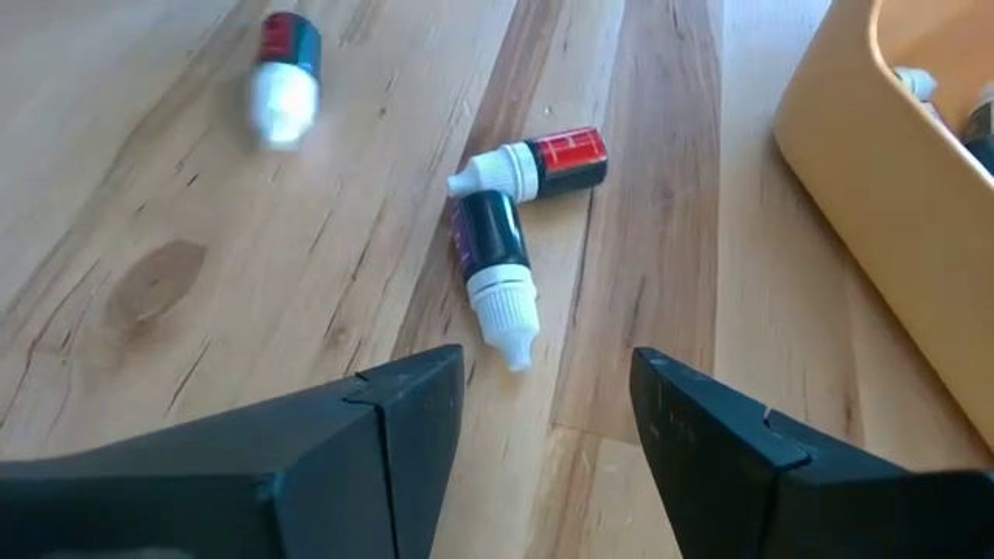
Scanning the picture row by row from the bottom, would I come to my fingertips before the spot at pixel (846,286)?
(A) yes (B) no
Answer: A
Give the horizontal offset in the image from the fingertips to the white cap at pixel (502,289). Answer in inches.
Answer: 0.5in to the left
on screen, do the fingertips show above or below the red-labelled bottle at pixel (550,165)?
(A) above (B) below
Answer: B
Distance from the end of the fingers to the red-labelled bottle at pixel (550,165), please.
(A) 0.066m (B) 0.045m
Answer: A
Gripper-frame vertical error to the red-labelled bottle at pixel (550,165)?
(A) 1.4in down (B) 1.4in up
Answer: B
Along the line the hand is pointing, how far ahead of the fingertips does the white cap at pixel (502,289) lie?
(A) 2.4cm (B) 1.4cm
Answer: A
